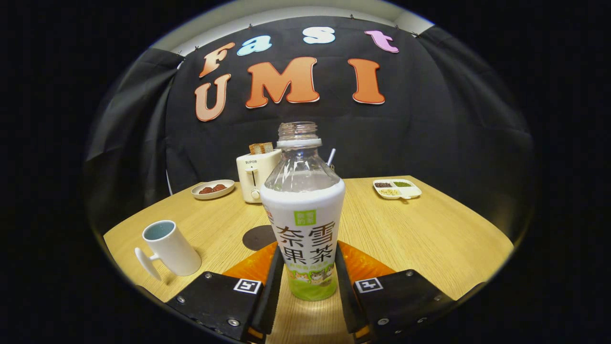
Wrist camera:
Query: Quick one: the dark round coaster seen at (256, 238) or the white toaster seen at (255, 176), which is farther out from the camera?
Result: The white toaster.
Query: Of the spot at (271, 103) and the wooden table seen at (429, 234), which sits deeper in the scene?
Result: The spot at (271, 103).
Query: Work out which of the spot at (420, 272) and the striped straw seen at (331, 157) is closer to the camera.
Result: The spot at (420, 272).
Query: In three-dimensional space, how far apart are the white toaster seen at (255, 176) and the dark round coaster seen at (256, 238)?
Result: 19.9 cm.
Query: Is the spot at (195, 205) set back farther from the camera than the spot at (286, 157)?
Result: Yes.
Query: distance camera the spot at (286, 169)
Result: 9.3 cm.
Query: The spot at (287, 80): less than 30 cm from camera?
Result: No.
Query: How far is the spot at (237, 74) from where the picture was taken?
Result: 58.8 cm.
